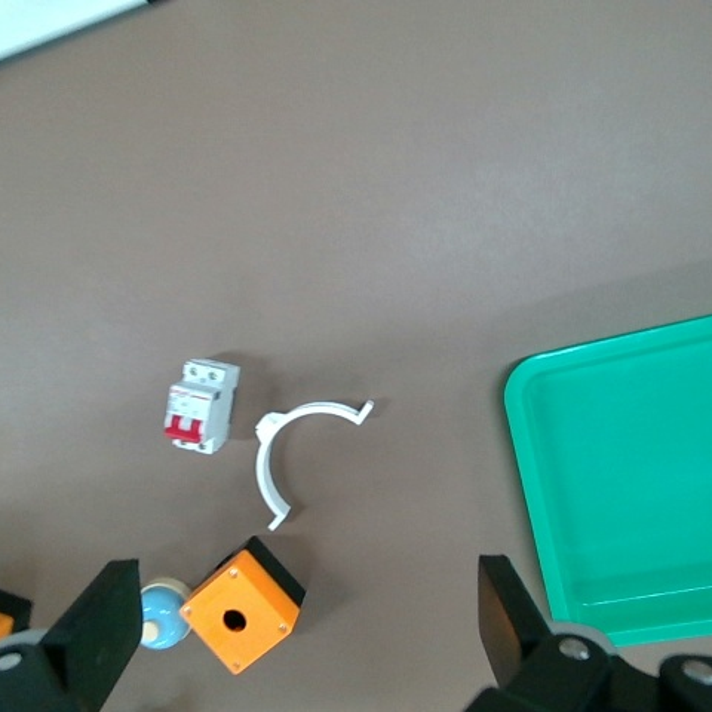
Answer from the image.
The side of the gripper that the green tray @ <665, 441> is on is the right.
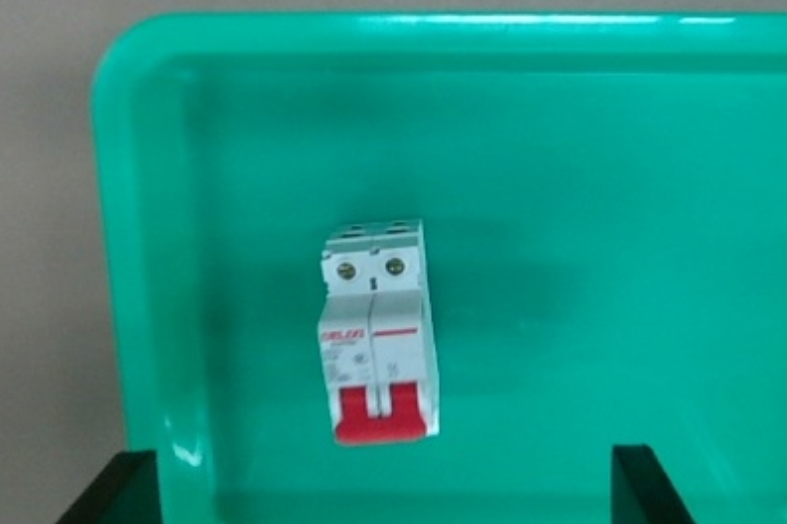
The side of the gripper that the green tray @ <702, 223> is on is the right.
